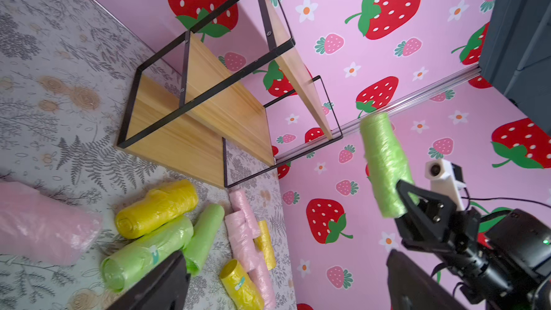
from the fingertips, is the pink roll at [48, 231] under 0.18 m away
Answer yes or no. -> no
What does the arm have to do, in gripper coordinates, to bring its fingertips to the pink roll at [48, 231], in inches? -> 10.8 in to the left, 4.1 in down, 4.1 in forward
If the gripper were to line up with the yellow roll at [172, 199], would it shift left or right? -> left
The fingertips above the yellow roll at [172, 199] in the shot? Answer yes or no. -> no
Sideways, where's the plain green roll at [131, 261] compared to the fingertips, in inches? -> 9.1 in to the left
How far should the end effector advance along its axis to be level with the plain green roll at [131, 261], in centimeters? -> around 13.3 cm
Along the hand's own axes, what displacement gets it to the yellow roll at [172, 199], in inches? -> 8.9 in to the left, 7.3 in down, 9.7 in forward
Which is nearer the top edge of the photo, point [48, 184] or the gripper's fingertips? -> point [48, 184]
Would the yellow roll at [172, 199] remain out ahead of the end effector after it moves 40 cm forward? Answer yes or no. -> no
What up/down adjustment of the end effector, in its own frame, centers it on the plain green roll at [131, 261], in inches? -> 7.7 in down
